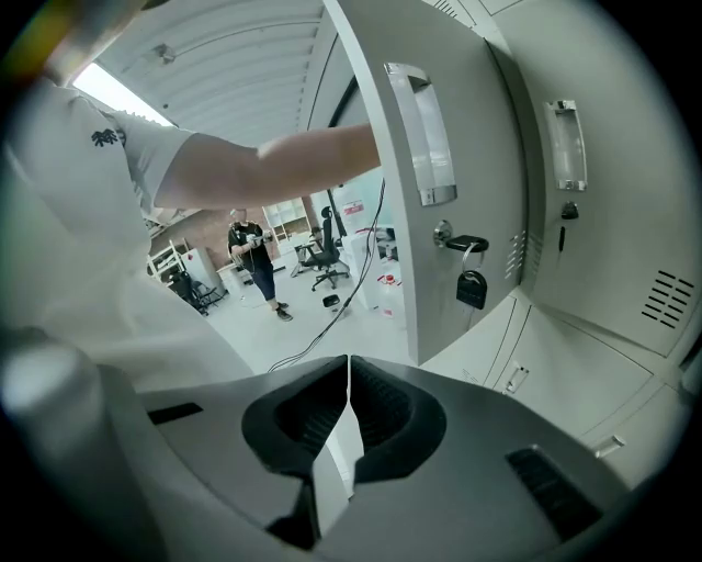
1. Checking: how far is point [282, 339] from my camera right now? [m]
1.8
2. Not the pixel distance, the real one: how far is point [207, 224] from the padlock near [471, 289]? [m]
5.7
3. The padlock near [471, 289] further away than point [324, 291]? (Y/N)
N
